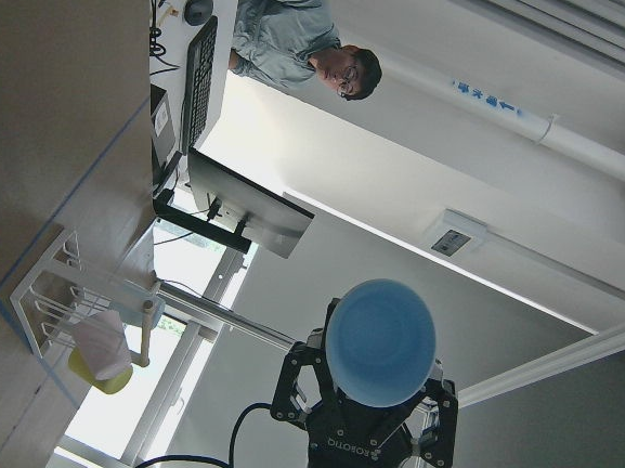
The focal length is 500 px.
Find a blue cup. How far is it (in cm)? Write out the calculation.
Position in the image: (381, 333)
Edges: (380, 280), (380, 406)
Span in the image = 406 − 280 = 126 px
Physical span ≈ 9.3 cm
Distance from the camera = focal length × physical span ÷ span in the image = 500 × 9.3 ÷ 126 = 36.9 cm
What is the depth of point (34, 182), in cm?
61.1
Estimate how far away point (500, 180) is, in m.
2.434
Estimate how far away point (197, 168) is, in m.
1.164
